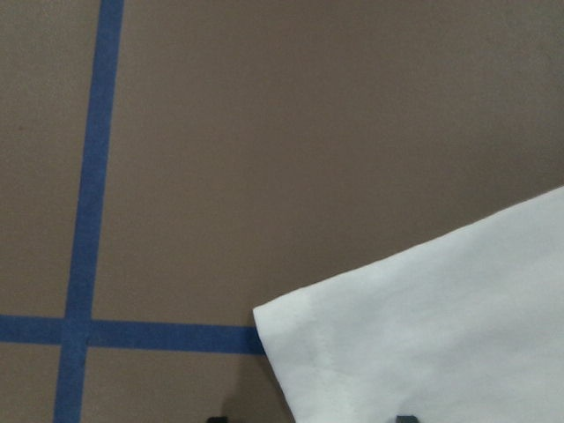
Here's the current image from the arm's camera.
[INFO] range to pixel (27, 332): 0.152 metres
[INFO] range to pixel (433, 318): 0.152 metres
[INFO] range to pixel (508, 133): 0.164 metres
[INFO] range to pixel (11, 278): 0.155 metres
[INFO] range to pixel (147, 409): 0.148 metres
